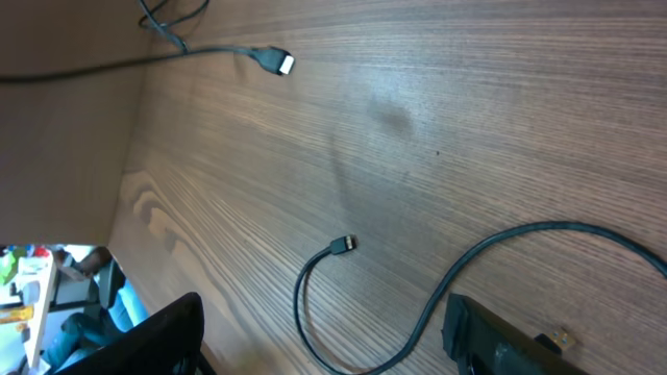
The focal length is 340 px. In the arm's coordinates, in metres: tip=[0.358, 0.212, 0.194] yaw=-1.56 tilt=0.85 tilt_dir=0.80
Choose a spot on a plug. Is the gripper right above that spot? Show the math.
Plug: at (344, 244)
Where the gripper would land: (502, 263)
Error right in the picture ≈ -0.145 m
Error up in the picture ≈ 0.011 m
Picture right, in the arm's axes = (cos(yaw), sin(yaw)) = (cos(-1.56), sin(-1.56)) = (0.011, -1.000)
Picture up, in the arm's axes = (-sin(yaw), cos(yaw)) = (1.000, 0.011)
Move = error right × picture right + error up × picture up = -0.145 × (0.011, -1.000) + 0.011 × (1.000, 0.011) = (0.009, 0.145) m
Goal = tip + move = (0.358, 0.212) + (0.009, 0.145) = (0.367, 0.357) m
Distance to move = √(0.009² + 0.145²) = 0.145 m
Lined up (within 0.02 m)? 0.145 ≥ 0.02, so no
